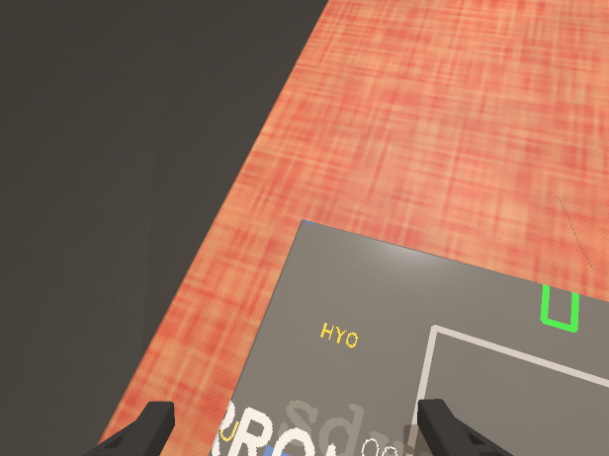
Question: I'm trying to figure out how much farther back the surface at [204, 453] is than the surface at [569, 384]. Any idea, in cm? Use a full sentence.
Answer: Taking the surface at [569, 384] as the reference, the surface at [204, 453] is farther away by 2.5 cm.

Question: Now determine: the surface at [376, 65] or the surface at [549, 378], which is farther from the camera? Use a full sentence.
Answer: Comparing how far the surface at [376, 65] and the surface at [549, 378] are from the camera, the farther is the surface at [376, 65].

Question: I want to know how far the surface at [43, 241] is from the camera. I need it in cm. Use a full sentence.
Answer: The range from the camera to the surface at [43, 241] is 99.8 cm.

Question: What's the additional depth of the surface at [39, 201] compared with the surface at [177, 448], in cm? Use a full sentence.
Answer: The depth of the surface at [39, 201] exceeds that of the surface at [177, 448] by 94.3 cm.

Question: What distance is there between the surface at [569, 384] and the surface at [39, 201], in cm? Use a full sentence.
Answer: The Euclidean distance from the surface at [569, 384] to the surface at [39, 201] measures 133.0 cm.

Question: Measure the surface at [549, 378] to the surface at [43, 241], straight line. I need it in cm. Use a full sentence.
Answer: The surface at [549, 378] and the surface at [43, 241] sit about 122.6 cm from each other.

